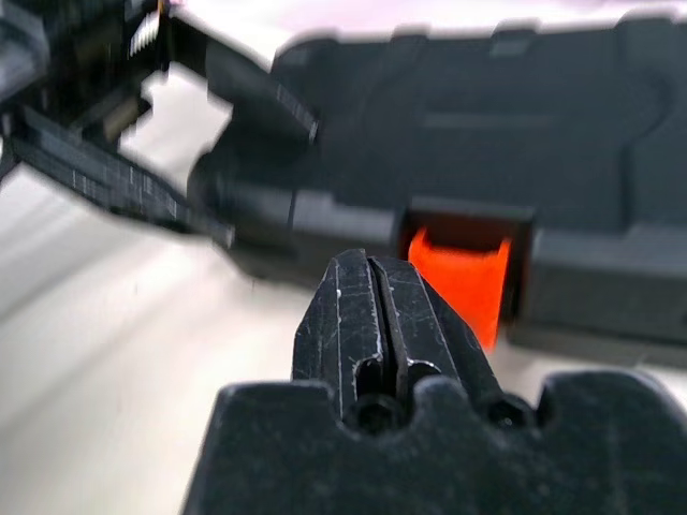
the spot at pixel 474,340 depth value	72 mm
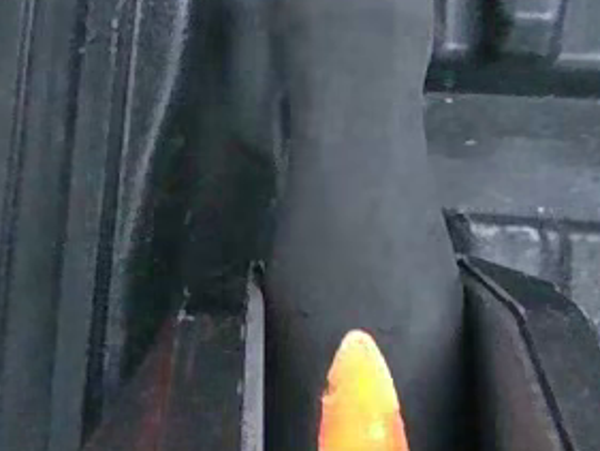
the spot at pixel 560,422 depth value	66 mm
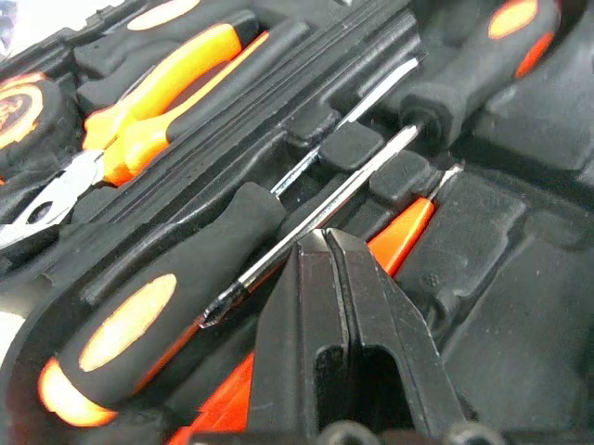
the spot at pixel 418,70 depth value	144 mm
